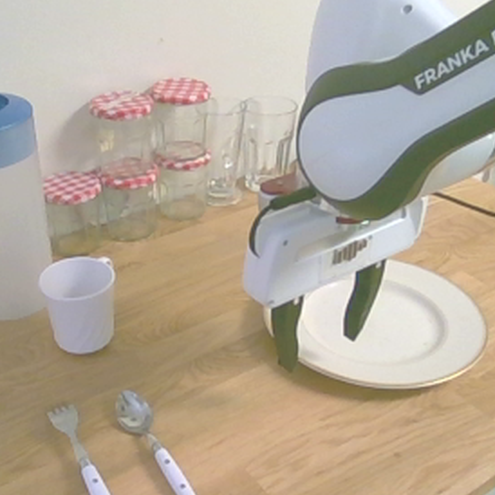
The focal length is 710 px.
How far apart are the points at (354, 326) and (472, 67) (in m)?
0.38
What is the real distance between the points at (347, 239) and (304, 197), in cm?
6.8
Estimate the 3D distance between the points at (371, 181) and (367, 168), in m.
0.008
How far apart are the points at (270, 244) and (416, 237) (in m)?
0.19
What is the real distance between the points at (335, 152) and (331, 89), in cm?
3.9
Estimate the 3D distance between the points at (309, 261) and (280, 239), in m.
0.05
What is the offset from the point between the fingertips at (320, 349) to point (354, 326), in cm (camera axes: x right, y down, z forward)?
3.6, -2.4, 0.5
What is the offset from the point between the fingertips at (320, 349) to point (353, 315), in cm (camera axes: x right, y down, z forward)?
3.4, -3.5, 0.2
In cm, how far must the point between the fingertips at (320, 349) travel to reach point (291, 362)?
5.2
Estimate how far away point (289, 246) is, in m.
0.59
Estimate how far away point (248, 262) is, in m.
0.60
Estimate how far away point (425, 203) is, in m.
0.66
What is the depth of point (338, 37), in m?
0.52
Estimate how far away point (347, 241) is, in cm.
62.8
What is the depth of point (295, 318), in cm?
65.3
